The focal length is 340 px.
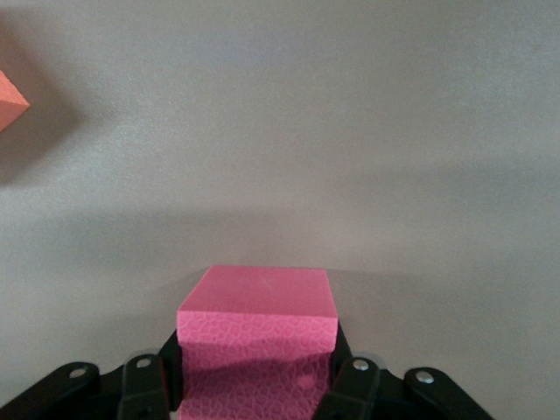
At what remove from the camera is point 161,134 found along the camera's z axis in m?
0.168

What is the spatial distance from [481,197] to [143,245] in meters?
0.176

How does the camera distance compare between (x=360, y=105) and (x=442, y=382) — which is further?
(x=360, y=105)

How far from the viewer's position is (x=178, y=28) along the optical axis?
0.160 m

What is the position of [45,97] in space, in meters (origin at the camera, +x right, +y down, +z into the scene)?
(-0.117, -0.057, 0.165)

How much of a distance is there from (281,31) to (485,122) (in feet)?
0.356

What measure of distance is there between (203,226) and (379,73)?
0.115 m

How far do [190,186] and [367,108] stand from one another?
0.314ft

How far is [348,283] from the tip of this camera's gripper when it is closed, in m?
0.054

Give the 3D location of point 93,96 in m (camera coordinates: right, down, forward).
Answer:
(-0.093, -0.057, 0.165)

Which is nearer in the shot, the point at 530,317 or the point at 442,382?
the point at 442,382

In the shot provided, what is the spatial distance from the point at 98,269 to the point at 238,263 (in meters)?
0.075

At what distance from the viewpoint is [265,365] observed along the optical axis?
12.2cm

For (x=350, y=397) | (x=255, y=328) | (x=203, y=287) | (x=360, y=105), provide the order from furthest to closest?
(x=360, y=105) → (x=203, y=287) → (x=255, y=328) → (x=350, y=397)

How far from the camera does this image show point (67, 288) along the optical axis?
0.591ft

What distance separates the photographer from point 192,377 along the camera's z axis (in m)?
0.123

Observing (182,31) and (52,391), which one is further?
(182,31)

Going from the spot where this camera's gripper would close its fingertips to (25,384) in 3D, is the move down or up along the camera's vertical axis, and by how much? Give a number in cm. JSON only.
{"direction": "down", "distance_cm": 3.4}

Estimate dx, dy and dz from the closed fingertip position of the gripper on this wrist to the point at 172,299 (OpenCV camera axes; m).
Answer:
(-0.048, -0.016, 0.016)

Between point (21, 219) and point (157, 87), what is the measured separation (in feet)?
0.324

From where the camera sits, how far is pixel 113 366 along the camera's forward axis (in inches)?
7.37

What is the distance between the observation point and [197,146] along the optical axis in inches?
6.63

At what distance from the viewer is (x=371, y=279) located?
178 millimetres

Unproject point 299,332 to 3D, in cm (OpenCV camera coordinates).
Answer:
(0.6, 4.2, 12.0)

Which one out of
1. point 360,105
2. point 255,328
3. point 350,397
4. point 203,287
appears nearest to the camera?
point 350,397

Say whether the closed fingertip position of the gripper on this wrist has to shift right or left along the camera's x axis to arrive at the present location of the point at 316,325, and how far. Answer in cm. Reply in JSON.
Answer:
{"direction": "right", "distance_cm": 2.2}

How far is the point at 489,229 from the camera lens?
17.3 cm
